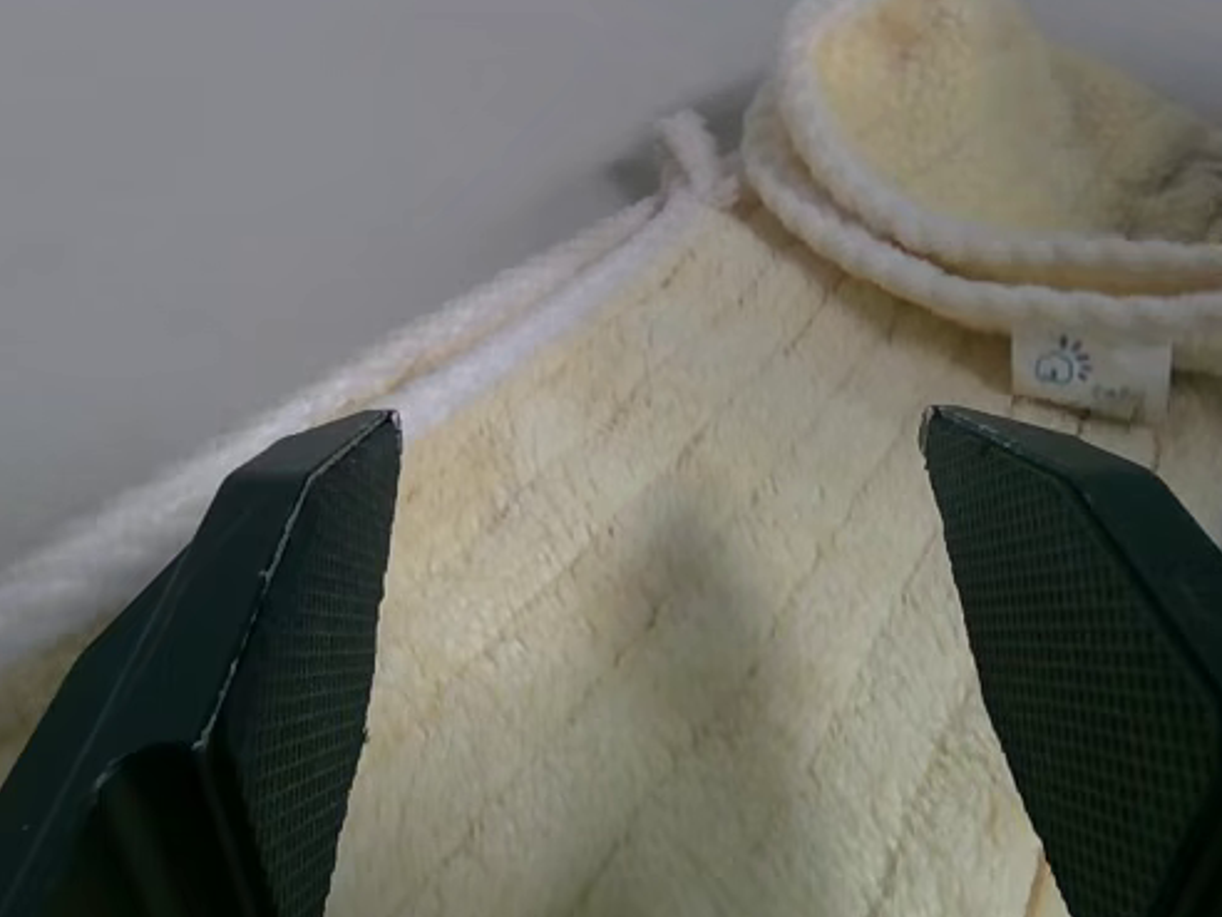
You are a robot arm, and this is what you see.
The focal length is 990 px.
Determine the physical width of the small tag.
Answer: 1.4cm
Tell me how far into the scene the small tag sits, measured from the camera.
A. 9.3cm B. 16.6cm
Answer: B.
